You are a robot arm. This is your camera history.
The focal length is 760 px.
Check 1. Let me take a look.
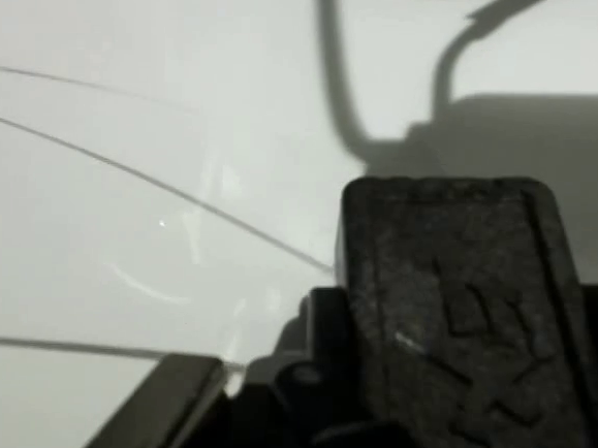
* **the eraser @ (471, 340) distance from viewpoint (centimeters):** 14
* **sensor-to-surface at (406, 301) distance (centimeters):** 15
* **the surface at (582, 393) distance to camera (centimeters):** 13
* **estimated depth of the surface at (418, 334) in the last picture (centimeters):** 14
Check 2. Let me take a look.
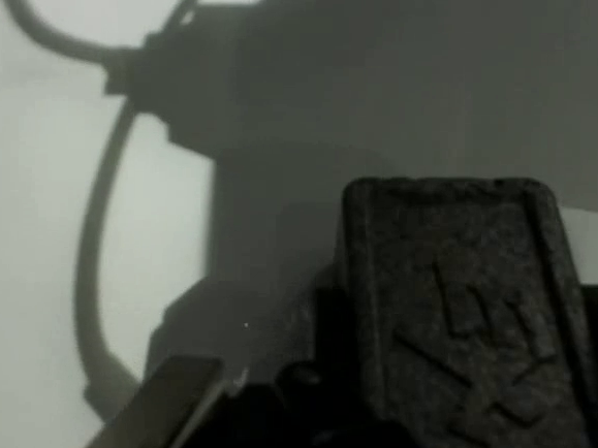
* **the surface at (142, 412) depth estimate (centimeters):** 11
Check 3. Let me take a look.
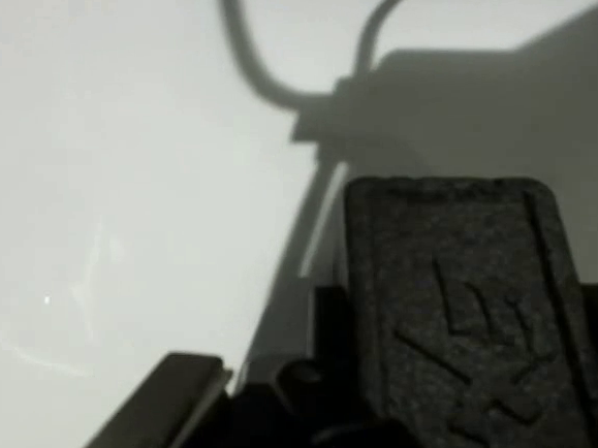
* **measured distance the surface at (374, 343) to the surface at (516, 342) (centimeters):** 3
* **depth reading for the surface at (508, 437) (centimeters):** 13
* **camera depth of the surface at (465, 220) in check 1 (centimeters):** 16
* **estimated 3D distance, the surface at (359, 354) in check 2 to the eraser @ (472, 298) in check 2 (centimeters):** 3
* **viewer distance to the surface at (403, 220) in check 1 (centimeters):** 16
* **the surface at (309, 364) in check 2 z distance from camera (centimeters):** 12
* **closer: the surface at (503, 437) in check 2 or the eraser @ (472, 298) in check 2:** surface at (503, 437) in check 2
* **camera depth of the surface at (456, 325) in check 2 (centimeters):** 15
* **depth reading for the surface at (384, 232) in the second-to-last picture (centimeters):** 16
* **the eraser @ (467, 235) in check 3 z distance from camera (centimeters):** 16
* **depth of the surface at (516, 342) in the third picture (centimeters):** 14
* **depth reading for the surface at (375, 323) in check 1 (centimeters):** 15
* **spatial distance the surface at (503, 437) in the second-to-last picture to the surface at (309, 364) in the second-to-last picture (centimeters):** 4
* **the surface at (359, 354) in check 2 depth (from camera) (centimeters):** 14
